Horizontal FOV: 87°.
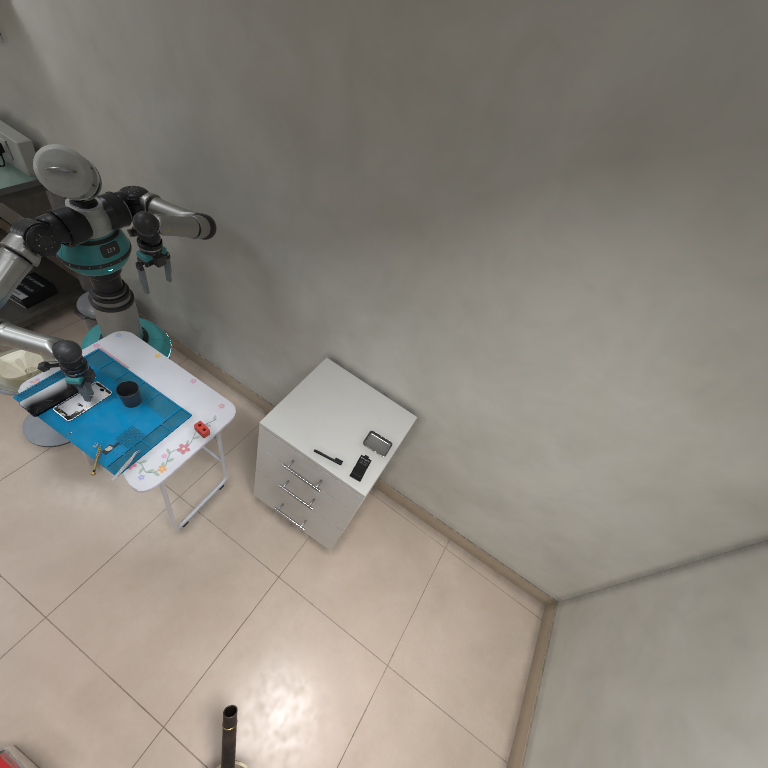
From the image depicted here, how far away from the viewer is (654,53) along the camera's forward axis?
2.370 ft

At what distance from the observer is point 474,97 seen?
0.895 meters

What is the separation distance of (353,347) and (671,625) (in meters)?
1.461

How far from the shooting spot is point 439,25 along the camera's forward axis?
84.9 centimetres

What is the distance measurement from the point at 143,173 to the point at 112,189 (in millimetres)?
281

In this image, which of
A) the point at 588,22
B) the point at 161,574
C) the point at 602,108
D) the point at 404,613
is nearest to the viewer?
the point at 588,22

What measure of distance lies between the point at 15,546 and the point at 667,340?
2389 millimetres

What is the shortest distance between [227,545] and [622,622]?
5.441ft

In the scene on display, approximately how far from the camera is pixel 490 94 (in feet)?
2.880

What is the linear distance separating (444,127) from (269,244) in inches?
30.57

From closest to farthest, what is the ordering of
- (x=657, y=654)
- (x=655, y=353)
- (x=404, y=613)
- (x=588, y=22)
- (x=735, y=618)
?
(x=588, y=22), (x=655, y=353), (x=735, y=618), (x=657, y=654), (x=404, y=613)

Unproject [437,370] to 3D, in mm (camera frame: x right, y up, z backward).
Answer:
(194, 49, -1450)

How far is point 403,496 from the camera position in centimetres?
209.6

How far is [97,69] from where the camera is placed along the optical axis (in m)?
1.378

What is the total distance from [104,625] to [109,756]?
0.405 metres

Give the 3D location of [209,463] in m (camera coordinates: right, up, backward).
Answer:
(-0.878, -0.400, -2.014)

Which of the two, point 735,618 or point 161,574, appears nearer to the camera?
point 735,618

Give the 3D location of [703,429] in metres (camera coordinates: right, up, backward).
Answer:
(0.877, -0.125, -1.099)

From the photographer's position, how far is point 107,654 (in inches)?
58.53

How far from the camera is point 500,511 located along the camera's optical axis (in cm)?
177.7

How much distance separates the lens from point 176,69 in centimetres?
122.5

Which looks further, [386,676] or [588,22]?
[386,676]

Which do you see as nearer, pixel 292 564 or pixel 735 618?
pixel 735 618
